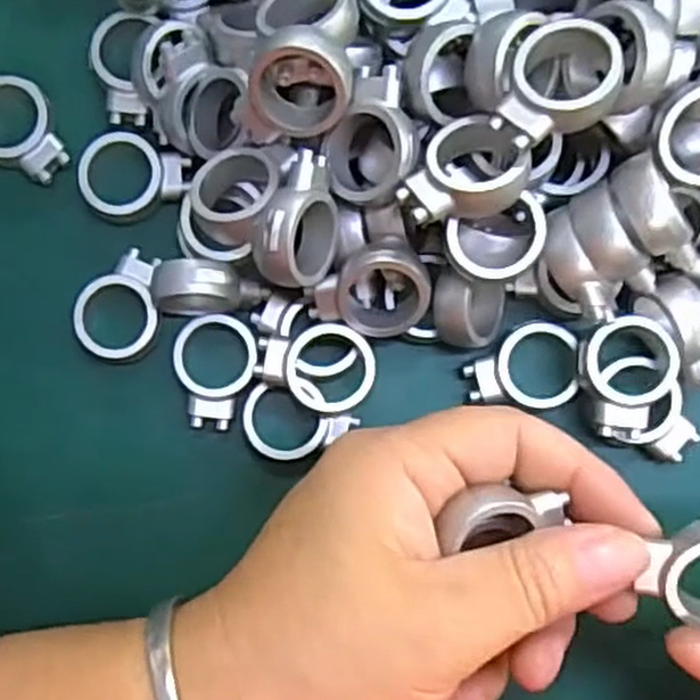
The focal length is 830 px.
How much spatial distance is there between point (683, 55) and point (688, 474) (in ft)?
0.386

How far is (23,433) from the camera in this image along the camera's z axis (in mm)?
253

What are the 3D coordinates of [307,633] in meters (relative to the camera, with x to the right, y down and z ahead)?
(-0.009, 0.062, 0.176)

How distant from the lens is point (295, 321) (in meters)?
0.249

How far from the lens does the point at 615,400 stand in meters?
0.242

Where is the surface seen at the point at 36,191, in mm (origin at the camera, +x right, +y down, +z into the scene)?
(-100, -50, 261)

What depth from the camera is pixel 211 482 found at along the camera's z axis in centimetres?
25.1

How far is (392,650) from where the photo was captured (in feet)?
0.578

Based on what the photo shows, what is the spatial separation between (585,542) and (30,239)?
0.613ft

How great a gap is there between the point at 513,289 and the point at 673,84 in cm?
6.6

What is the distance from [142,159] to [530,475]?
0.147 metres

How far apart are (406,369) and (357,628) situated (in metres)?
0.100

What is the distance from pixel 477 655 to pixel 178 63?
17.7cm

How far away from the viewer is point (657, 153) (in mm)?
232

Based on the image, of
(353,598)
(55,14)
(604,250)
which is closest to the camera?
(353,598)

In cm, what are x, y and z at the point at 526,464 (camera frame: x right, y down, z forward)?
(4.3, 2.9, 20.6)

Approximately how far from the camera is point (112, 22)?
258 mm

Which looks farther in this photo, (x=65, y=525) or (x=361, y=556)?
(x=65, y=525)

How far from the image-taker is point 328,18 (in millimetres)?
222

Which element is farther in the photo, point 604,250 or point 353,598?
point 604,250

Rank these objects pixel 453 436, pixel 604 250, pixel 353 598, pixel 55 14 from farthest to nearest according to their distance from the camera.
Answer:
pixel 55 14, pixel 604 250, pixel 453 436, pixel 353 598

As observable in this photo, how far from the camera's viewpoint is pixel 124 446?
249 mm

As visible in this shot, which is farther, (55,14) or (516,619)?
(55,14)
